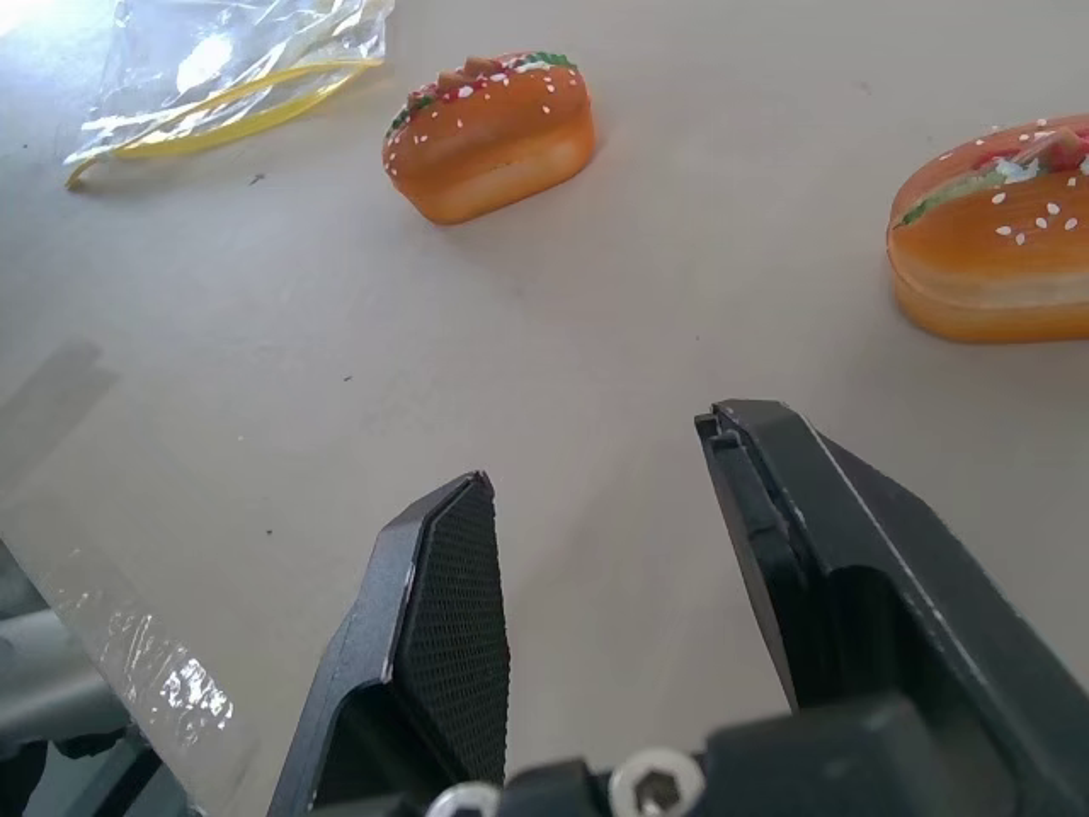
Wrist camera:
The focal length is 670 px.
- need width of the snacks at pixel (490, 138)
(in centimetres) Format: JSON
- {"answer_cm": 4.7}
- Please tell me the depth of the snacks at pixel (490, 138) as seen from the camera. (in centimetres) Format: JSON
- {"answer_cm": 21.9}
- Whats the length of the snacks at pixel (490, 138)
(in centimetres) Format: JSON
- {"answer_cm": 7.3}
